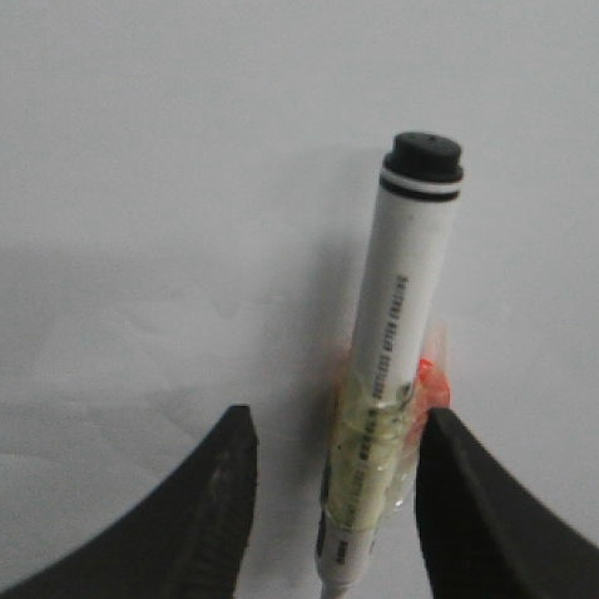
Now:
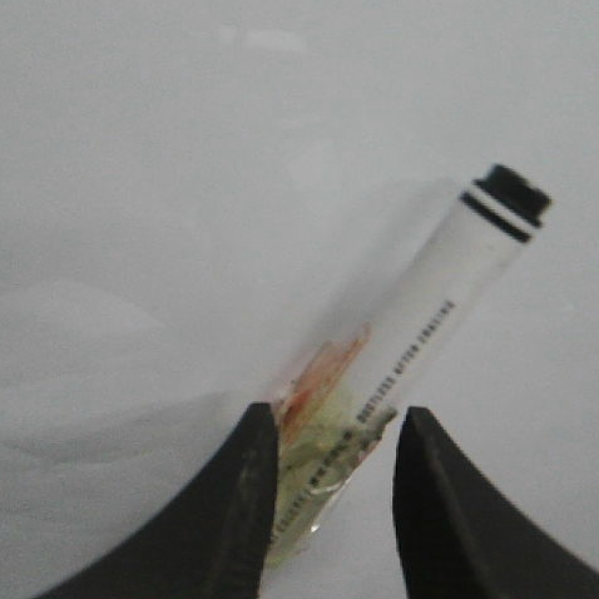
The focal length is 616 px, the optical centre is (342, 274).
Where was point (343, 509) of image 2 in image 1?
hidden
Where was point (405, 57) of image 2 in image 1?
[544, 178]
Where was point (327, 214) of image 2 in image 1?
[463, 293]
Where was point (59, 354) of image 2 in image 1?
[245, 379]
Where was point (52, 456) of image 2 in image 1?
hidden
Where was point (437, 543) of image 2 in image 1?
on the gripper
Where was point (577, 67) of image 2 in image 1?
out of view
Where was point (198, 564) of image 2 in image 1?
on the gripper
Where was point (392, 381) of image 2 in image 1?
moved
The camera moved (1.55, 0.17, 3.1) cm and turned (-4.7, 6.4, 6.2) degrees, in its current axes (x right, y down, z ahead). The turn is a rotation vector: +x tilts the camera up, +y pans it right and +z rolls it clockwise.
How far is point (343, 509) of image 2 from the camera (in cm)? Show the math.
In image 1: hidden, so can't triangulate
Depth ≈ 17.6 cm
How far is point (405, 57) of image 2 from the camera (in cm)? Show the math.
In image 1: (544, 178)
Lens distortion: small
With the camera's turn undone = (544, 178) rotated by (4.7, -6.4, -6.2) degrees = (459, 112)
Disparity in y = 112 − 57 = 55 px
Pixels from centre = 112 − 274 = -162 px
Depth = (focal length × move down − pixels from centre × move ahead) / disparity = (616 × 0.17 − (-162) × 3.1) / 55 = (104.72 − (-502.2)) / 55 = 606.92 / 55 = 11.0 cm
